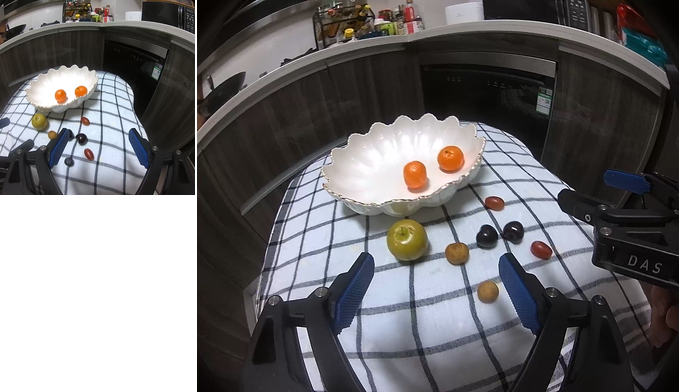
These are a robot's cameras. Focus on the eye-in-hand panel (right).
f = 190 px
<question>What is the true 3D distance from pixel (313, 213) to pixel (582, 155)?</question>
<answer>69.2 cm</answer>
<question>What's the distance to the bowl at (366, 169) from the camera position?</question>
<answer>35.3 cm</answer>
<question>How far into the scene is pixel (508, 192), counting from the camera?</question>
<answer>28.1 cm</answer>
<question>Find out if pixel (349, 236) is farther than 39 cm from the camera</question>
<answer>no</answer>
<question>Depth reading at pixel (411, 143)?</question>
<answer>39.7 cm</answer>
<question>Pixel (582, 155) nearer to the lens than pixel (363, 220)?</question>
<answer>no</answer>
